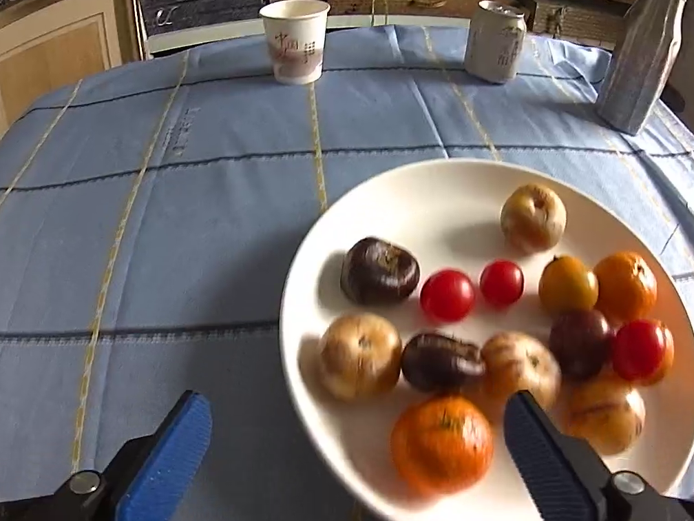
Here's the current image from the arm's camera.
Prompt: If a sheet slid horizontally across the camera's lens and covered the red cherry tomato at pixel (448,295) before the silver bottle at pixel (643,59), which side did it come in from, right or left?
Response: Left.

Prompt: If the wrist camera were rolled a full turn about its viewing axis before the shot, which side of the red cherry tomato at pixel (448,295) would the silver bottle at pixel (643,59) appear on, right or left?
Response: Right.

